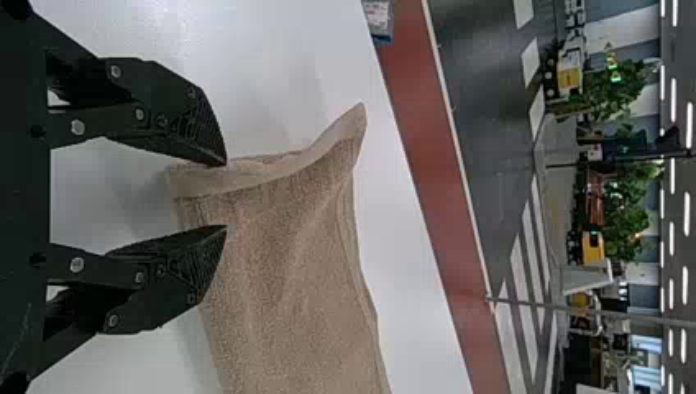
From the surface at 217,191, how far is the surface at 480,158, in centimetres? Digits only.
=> 355.8
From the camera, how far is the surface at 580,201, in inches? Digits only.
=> 373.1
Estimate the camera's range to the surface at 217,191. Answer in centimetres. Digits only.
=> 22.2
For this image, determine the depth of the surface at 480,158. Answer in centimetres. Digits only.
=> 348.3
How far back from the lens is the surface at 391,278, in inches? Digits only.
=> 16.4
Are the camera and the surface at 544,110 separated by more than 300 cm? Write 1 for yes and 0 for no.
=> 1
